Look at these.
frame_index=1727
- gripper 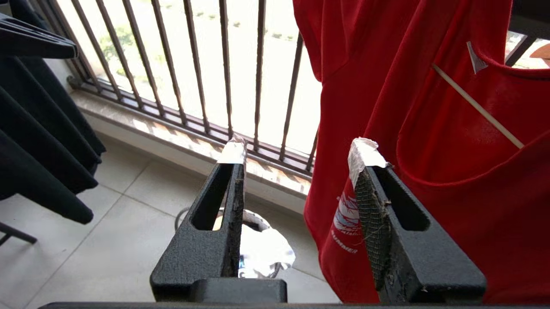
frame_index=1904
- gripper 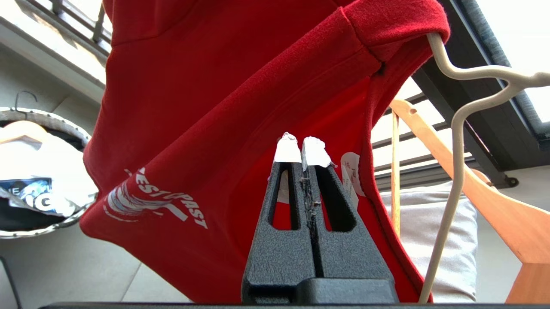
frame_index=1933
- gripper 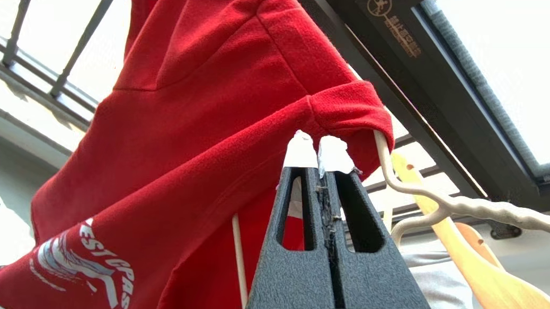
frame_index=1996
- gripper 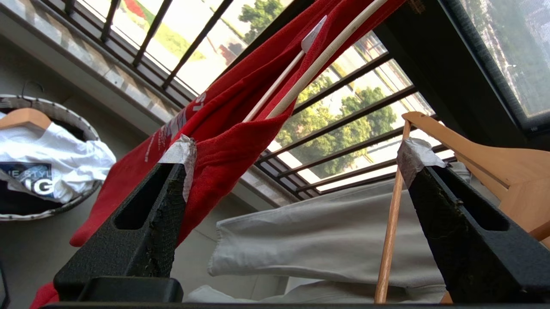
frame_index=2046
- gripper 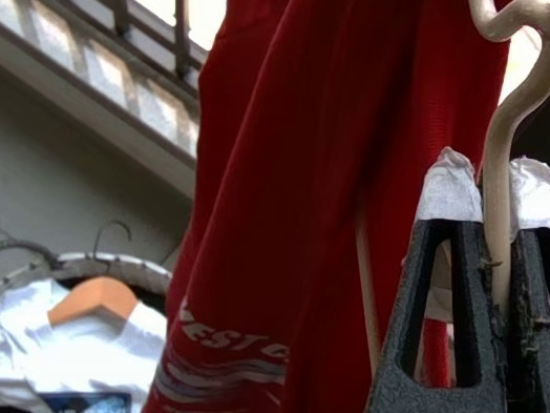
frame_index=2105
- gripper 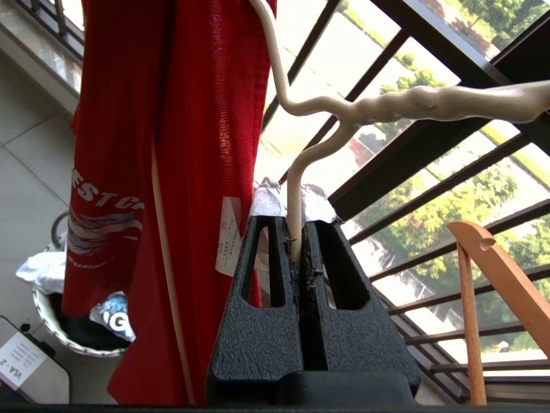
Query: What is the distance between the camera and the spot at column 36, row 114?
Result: 149.3 cm
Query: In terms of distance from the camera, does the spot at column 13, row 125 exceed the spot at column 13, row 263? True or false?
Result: true
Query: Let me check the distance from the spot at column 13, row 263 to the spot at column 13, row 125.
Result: 58.4 cm
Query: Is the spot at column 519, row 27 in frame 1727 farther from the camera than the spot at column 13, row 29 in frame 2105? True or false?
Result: false
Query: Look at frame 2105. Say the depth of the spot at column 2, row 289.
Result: 121.3 cm
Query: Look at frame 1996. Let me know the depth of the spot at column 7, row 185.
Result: 75.5 cm
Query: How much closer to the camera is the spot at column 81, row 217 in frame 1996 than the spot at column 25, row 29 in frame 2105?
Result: 30.5 cm
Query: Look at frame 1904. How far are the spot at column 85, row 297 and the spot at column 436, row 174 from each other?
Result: 125.9 cm
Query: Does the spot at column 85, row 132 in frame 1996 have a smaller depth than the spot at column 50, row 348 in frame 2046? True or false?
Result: true
